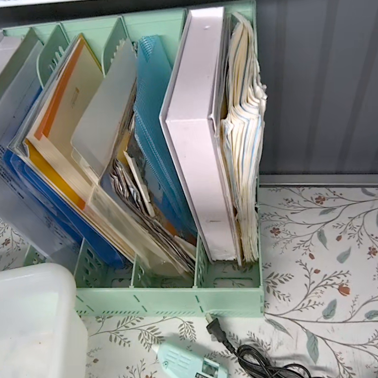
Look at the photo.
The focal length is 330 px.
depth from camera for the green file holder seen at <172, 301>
43.0 centimeters
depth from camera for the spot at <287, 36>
42.4 centimeters
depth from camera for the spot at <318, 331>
42.5 centimeters
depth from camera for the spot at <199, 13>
40.8 centimeters
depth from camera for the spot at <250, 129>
30.1 centimeters
